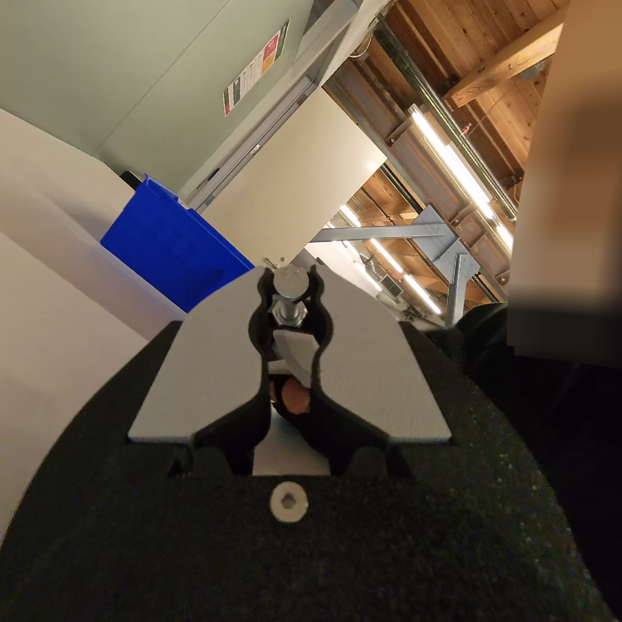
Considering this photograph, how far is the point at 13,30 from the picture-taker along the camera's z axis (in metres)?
0.41

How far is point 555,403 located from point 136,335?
36.8 cm

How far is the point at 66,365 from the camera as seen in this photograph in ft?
0.55

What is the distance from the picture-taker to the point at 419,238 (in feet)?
12.40

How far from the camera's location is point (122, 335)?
23.6 cm

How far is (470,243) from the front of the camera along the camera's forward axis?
3962 millimetres

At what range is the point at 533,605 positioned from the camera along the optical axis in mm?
45

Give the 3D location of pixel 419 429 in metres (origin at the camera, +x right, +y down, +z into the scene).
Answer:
(0.023, 0.025, 0.069)

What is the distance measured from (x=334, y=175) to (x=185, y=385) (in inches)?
120.93

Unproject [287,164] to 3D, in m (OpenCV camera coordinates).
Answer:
(-0.233, -1.380, 2.752)

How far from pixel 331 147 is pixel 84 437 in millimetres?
3153

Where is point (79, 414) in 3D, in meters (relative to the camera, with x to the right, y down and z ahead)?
(-0.052, 0.023, 0.066)

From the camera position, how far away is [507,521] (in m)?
0.06

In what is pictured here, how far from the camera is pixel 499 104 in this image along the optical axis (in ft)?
9.43

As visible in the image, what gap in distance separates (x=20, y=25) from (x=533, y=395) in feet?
2.73

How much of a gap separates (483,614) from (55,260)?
1.062 ft

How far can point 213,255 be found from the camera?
37.2 centimetres

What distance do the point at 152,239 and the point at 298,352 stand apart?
0.29m
